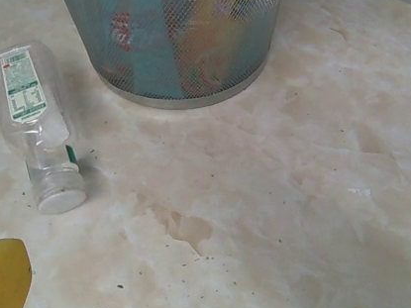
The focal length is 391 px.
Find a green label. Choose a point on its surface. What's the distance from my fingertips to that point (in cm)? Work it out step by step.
Where the fingertips would meet: pixel (222, 258), depth ≈ 9.3 cm
Green label: pixel (24, 84), depth ≈ 34.7 cm
Forward = object depth - fingertip depth = 34.7 - 9.3 = 25.4 cm
Right of the fingertips ≈ -17.6 cm
Down from the fingertips ≈ -5.9 cm
Straight-line distance = √(forward² + right² + down²) = √(25.4² + (-17.6)² + (-5.9)²) = 31.5 cm
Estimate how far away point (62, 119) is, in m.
0.36
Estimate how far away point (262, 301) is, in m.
0.29
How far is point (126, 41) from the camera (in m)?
0.33
